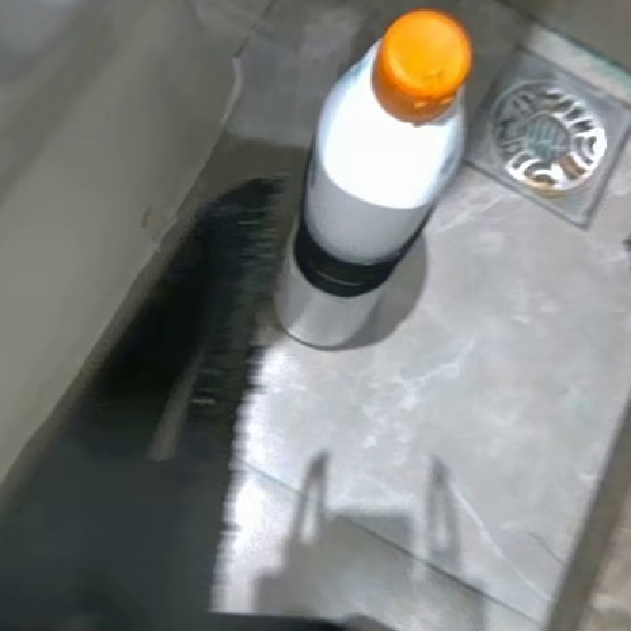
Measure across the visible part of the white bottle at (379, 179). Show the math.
Actual size ≈ 5.1 cm
Edges: (310, 160), (437, 195)
Size in pixels = √((437 − 310)² + (195 − 160)²) = 132 px
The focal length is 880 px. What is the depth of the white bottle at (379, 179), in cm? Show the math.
Depth = focal length × actual size / size in pixels = 880 × 5.1 / 132 = 34.0 cm
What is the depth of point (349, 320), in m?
0.485
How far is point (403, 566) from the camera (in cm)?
51.2
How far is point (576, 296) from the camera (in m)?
0.579
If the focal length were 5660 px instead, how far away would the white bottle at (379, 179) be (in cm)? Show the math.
Depth = focal length × actual size / size in pixels = 5660 × 5.1 / 132 = 218.7 cm
